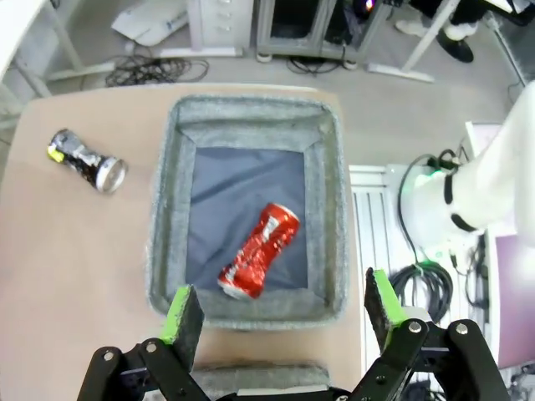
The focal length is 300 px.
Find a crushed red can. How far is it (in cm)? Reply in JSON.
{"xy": [260, 251], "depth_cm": 36.7}
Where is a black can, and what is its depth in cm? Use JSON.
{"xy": [88, 161], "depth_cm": 36.5}
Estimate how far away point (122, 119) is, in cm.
44.0
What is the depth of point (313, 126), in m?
0.435
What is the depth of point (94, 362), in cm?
8.1
